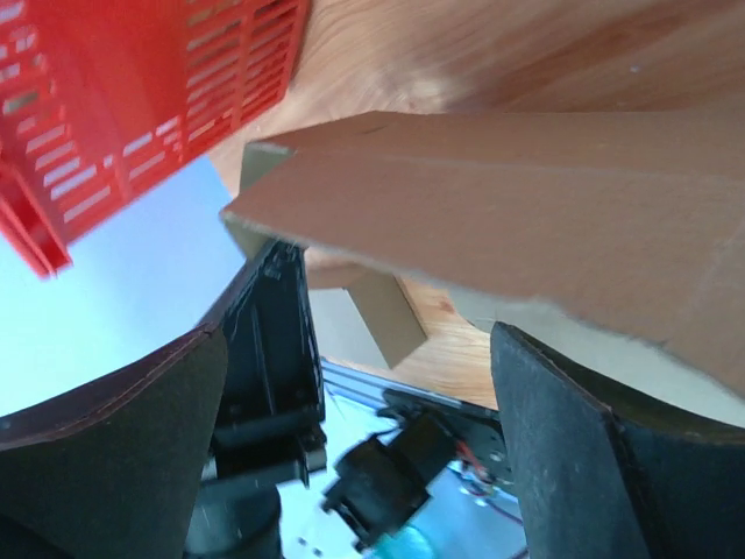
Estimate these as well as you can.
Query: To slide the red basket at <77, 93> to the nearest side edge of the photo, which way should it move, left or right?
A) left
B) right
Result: A
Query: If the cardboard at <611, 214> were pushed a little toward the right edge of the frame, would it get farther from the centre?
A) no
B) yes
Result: B
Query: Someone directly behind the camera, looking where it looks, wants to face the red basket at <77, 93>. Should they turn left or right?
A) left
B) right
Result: A
